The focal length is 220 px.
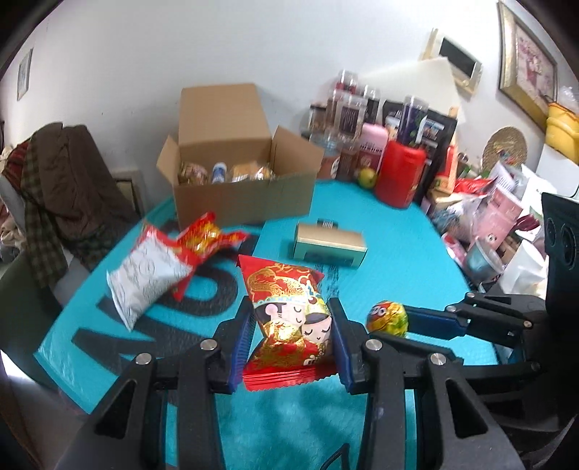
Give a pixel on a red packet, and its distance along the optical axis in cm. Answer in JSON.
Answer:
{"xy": [208, 237], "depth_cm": 28.4}

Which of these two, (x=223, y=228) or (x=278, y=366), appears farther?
(x=223, y=228)

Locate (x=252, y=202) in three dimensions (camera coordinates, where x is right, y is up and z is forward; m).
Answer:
(-0.056, 0.065, 0.337)

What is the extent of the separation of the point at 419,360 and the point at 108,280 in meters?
0.31

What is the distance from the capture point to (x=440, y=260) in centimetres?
35.1

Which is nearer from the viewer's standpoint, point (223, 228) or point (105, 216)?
point (223, 228)

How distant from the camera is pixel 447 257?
1.178 ft

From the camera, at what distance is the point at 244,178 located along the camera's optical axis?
380mm

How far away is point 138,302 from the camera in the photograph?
19.5 cm

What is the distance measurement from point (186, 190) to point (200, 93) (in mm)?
418

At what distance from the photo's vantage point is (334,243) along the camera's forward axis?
295mm

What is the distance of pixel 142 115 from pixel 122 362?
33.67 inches

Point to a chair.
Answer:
(17,202)

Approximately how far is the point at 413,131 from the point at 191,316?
1.692ft

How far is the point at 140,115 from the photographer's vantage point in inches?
23.81

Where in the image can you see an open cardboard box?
(239, 174)

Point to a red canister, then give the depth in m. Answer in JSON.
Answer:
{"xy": [398, 172], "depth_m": 0.437}

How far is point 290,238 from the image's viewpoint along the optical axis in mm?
351

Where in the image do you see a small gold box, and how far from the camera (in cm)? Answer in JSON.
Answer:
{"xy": [329, 246], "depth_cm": 29.3}

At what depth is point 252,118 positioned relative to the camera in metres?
0.51

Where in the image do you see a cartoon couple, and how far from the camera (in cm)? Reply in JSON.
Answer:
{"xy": [288, 318], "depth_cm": 9.3}

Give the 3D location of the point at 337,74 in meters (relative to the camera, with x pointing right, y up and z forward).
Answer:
(0.145, 0.509, 0.510)

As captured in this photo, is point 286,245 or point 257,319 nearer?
point 257,319
